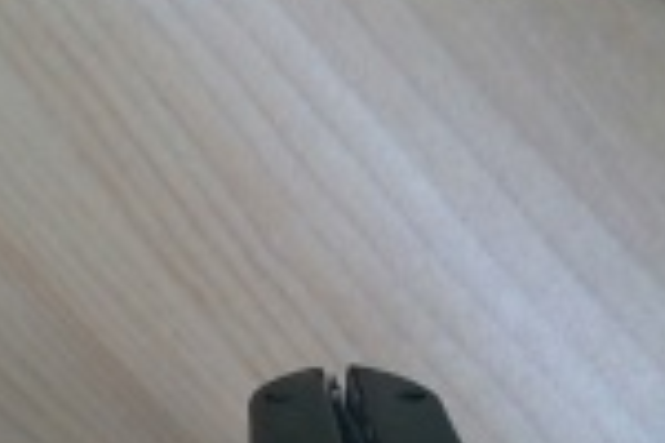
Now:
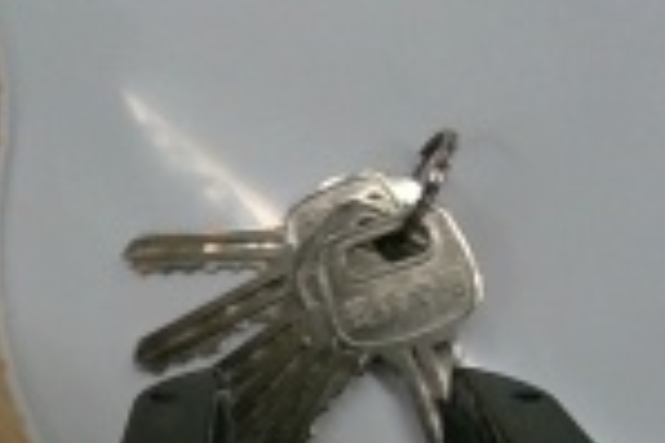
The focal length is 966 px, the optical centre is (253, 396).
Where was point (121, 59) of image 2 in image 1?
out of view
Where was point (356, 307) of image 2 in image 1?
out of view
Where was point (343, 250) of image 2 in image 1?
out of view
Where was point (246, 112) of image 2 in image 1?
out of view
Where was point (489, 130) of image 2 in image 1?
out of view
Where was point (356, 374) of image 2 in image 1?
out of view
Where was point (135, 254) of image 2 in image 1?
out of view
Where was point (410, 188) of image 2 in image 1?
out of view
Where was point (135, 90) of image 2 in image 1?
out of view
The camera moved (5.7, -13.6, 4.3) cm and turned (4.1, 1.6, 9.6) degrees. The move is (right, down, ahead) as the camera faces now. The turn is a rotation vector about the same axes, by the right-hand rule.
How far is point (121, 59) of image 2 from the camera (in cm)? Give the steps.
Match in image 1: out of view, so can't triangulate
Estimated depth ≈ 17.2 cm
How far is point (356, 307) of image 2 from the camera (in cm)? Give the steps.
Match in image 1: out of view, so can't triangulate
Estimated depth ≈ 16.1 cm
